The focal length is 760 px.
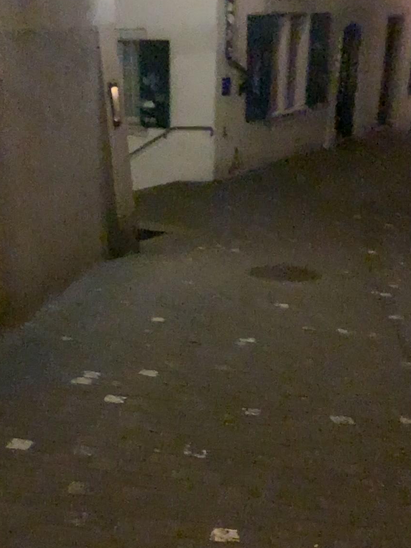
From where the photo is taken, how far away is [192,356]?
4505mm

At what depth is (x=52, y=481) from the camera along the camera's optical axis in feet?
9.44

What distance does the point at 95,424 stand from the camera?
3437 millimetres

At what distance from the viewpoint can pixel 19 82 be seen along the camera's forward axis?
498cm

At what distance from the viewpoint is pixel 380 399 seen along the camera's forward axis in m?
4.01

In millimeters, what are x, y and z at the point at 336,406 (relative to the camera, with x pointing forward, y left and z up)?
(3877, -667, -674)

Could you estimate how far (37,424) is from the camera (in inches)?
133

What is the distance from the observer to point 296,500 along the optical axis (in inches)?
113

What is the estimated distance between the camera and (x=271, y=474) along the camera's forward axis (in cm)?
308

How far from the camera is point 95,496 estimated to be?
2.79 metres

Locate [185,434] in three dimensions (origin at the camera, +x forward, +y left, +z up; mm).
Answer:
(3394, 90, -725)
